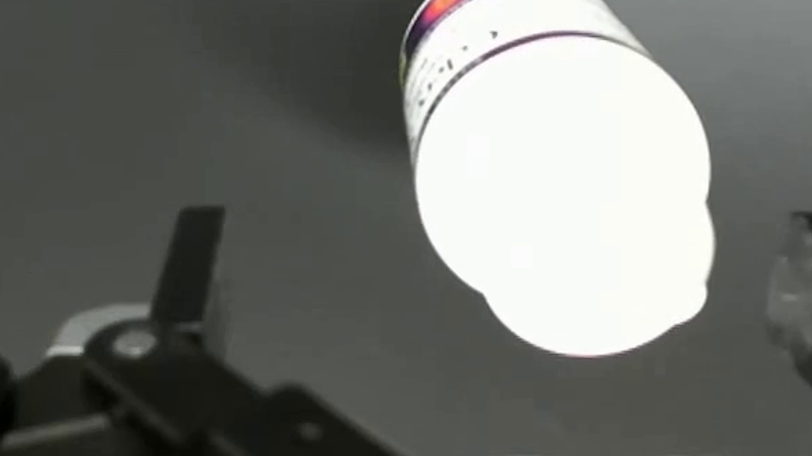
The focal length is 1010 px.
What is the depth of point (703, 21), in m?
0.26
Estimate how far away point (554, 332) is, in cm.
17.5
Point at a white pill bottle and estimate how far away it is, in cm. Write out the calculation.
Position in the image: (561, 154)
Endpoints: (415, 177), (704, 134)
Size in pixels = √((704 − 415)² + (177 − 134)²) = 292 px
Actual size ≈ 5.4 cm
Distance = focal length × actual size ÷ size in pixels = 1010 × 5.4 ÷ 292 = 18.7 cm
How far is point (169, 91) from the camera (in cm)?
26.7
